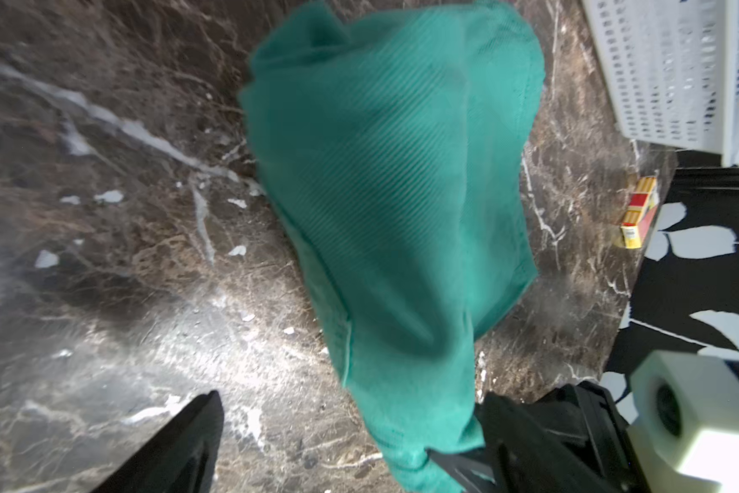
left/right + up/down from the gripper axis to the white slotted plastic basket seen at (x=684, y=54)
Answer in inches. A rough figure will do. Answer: 11 inches to the right, then 5 inches up.
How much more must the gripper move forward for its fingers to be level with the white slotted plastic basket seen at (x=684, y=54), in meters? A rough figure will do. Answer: About 0.23 meters.
